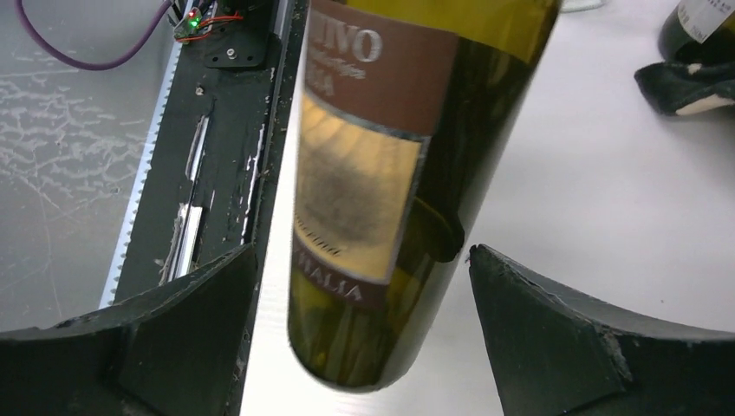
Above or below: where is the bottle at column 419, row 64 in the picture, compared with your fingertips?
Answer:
above
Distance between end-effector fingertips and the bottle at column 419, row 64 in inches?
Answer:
3.1
